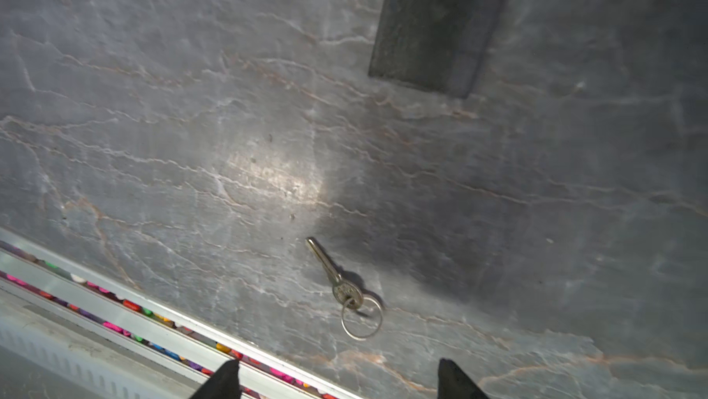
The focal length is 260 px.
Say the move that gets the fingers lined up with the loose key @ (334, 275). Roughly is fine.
left: 0 millimetres / up: 10 millimetres
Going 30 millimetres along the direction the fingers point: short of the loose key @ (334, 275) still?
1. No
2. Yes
2
